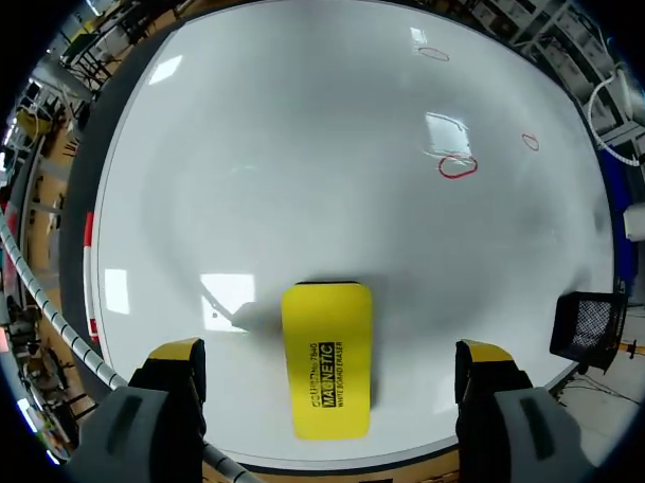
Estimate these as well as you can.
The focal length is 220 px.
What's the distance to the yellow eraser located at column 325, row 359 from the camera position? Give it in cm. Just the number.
11.0
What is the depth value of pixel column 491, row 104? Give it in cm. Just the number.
16.1
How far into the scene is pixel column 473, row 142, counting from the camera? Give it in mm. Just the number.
154
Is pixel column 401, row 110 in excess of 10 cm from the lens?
yes
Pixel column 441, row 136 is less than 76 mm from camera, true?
no
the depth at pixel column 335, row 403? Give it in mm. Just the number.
107
